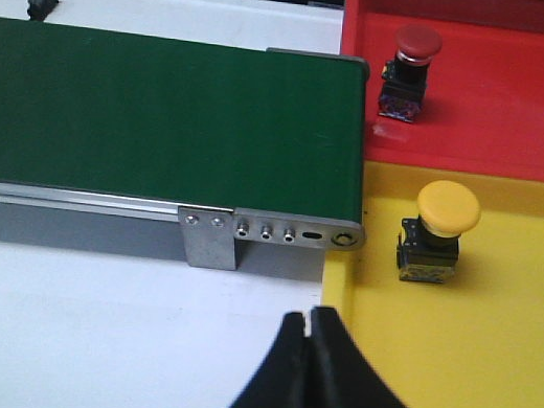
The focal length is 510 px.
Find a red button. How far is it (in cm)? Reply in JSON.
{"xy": [418, 41], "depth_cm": 40.3}
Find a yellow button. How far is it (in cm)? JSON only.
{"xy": [449, 208], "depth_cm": 30.8}
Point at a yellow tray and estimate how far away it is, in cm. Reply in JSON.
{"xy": [514, 357], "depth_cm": 33.6}
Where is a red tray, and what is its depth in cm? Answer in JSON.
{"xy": [535, 96], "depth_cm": 48.9}
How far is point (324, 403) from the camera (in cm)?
8.1
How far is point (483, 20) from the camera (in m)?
0.54
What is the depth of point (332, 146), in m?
0.34
